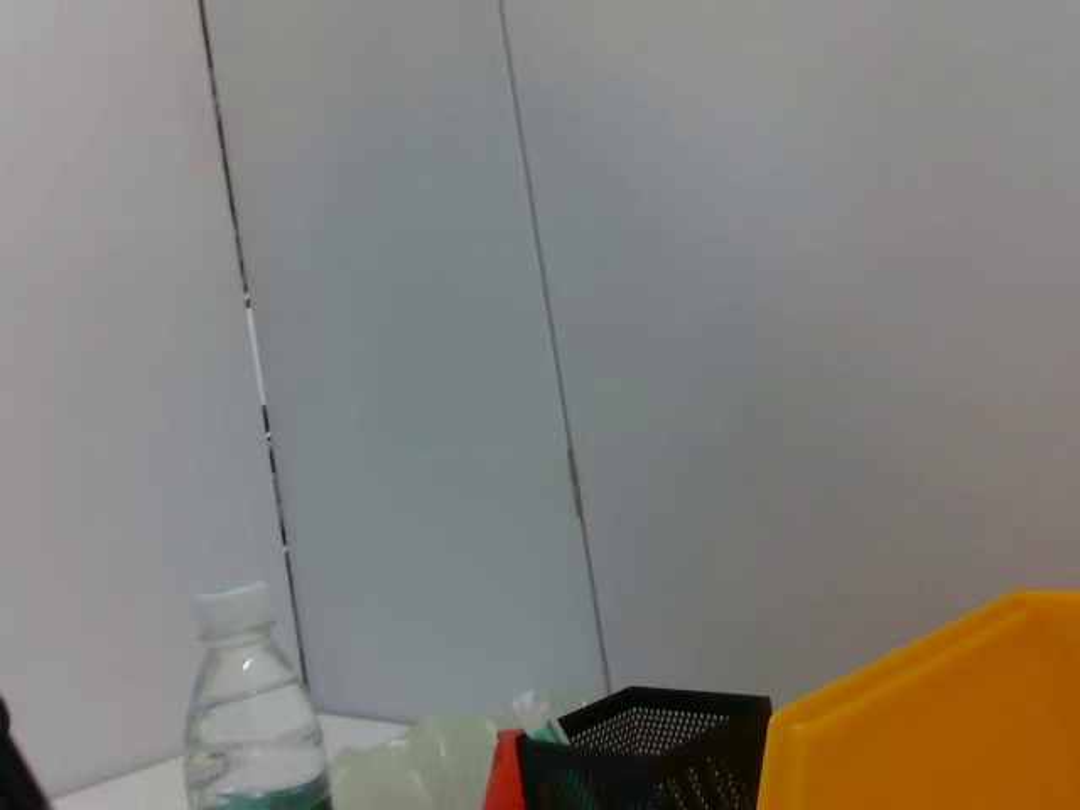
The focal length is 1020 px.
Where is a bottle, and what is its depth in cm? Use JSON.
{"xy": [257, 758], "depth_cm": 43.0}
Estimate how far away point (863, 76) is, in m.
0.533
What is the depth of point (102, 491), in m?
0.881
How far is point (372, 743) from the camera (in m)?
0.837
